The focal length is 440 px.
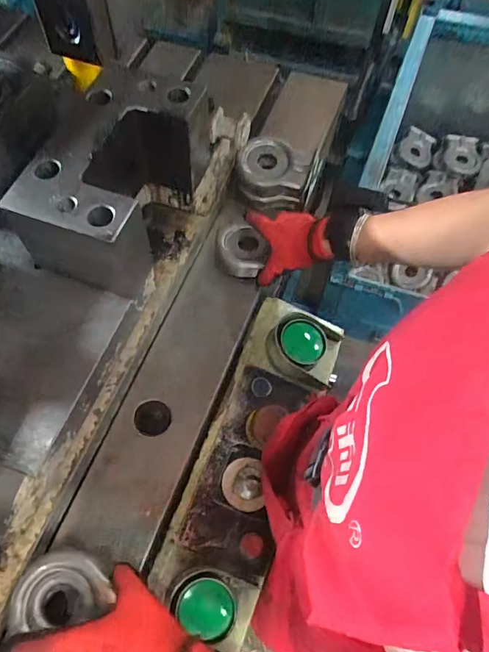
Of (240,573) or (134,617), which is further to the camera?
(240,573)

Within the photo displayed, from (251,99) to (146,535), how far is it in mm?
1068

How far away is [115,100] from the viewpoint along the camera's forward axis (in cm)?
52.5

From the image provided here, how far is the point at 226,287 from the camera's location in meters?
0.687

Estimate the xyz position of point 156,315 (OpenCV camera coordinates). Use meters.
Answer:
(-0.123, -0.012, 0.610)

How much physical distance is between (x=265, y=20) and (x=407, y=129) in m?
0.546

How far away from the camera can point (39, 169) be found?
46.2 centimetres

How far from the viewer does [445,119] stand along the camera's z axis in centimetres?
122.3

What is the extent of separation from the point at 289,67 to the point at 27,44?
128.0 centimetres

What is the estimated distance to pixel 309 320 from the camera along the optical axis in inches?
25.66

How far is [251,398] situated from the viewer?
606mm

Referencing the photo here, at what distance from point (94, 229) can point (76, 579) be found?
0.341 metres

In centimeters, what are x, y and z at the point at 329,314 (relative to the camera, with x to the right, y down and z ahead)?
(19.7, -2.3, 105.5)

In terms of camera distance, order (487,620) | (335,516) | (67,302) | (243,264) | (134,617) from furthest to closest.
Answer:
(243,264)
(67,302)
(134,617)
(335,516)
(487,620)

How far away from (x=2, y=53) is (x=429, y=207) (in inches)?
21.08

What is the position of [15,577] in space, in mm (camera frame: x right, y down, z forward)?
(-253, 277, 440)

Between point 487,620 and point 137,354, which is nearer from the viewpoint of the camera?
point 487,620

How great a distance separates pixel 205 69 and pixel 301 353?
61.9 centimetres

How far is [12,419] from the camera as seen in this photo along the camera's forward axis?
43.5cm

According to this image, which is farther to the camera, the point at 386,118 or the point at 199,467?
the point at 386,118

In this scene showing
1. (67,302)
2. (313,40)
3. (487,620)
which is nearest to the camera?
(487,620)

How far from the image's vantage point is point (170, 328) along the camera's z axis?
0.650 meters

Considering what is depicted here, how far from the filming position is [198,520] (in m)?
0.525
